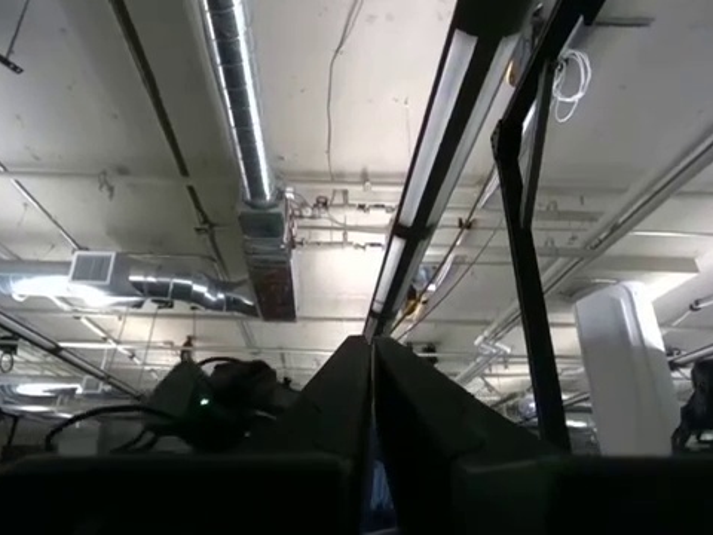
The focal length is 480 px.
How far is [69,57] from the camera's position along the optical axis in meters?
2.034

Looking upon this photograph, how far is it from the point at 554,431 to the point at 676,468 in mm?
812

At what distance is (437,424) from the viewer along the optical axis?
0.067m

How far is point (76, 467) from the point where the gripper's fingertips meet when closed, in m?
0.080

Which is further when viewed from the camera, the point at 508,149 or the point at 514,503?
the point at 508,149

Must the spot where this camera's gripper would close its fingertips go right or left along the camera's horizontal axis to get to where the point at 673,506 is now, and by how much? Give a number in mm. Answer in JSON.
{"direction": "right", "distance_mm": 20}

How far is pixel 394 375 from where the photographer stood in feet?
0.281

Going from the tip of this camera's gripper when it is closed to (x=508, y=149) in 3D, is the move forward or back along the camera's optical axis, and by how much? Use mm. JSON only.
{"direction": "forward", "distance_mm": 890}

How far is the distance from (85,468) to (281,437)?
1.24 inches

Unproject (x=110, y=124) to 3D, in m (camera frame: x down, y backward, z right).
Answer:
(-0.732, -2.383, -1.257)

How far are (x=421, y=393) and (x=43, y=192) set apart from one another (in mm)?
3412

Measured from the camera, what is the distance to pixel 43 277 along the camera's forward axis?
3.237 m

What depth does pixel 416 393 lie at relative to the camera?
77mm

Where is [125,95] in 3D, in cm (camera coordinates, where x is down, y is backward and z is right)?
(-81.9, -223.3, -110.4)

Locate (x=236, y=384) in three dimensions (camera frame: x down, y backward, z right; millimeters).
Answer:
(132, -536, -136)

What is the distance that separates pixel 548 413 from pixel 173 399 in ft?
1.915

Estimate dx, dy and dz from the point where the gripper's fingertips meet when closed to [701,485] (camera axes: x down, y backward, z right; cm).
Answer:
(-0.4, 7.3, 2.2)

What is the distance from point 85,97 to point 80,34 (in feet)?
1.176

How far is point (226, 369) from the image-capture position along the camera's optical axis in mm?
536

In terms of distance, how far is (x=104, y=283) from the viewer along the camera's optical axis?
314.7 centimetres

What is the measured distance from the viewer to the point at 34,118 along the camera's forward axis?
2337 mm

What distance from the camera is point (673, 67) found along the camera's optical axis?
2.192 metres

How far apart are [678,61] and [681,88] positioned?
171 mm

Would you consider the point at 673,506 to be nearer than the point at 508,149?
Yes
